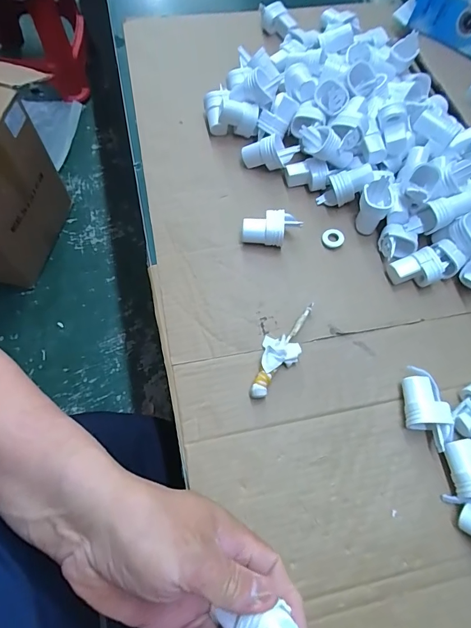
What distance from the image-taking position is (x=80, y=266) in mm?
1174

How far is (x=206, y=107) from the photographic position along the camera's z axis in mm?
450

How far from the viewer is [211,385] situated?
0.351m

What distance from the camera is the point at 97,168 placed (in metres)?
1.328

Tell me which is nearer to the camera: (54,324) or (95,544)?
(95,544)

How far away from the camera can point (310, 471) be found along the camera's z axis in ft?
1.074

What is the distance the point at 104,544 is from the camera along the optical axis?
0.214 metres

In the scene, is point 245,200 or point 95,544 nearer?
point 95,544

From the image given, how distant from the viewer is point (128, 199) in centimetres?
126.7

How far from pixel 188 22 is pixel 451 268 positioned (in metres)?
0.482

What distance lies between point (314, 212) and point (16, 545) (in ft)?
1.314

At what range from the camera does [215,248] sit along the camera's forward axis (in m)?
0.403

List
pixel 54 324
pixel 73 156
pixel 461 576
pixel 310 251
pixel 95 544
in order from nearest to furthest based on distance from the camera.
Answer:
pixel 95 544
pixel 461 576
pixel 310 251
pixel 54 324
pixel 73 156

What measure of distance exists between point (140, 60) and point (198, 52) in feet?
0.286

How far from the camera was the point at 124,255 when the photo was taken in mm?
1198

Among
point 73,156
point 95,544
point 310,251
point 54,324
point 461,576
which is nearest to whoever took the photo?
point 95,544

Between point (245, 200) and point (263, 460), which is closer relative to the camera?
point (263, 460)

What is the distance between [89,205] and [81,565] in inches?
48.86

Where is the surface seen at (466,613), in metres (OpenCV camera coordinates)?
(0.180, 0.233, 0.296)

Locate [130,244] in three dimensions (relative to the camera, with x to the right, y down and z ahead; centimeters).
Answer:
(-33.8, -22.5, 121.7)

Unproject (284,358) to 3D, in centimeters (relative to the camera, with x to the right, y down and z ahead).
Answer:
(4.5, 4.1, 34.9)

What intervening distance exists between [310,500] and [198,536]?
0.134 metres

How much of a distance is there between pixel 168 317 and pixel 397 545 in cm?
27.9
